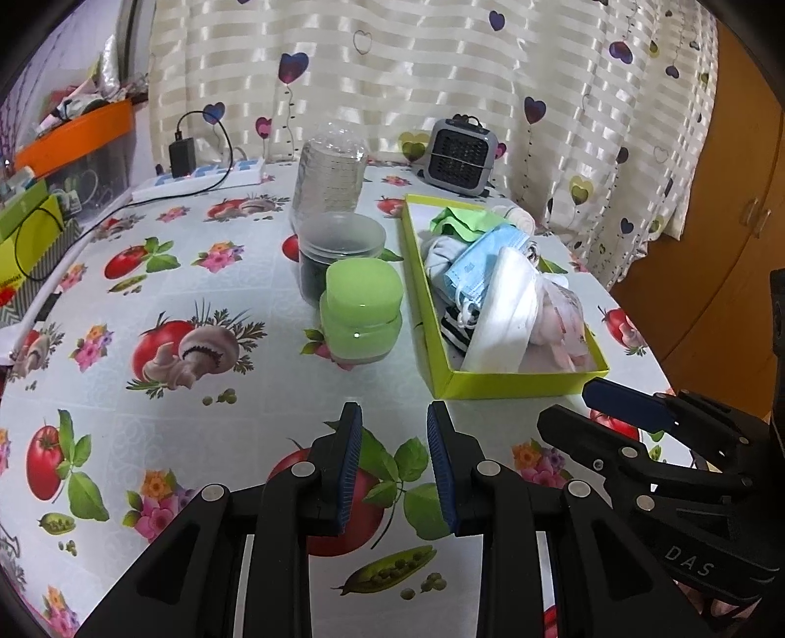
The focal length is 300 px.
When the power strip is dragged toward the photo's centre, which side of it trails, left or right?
left
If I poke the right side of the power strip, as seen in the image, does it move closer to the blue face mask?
no
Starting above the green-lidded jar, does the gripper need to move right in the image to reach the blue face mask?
yes
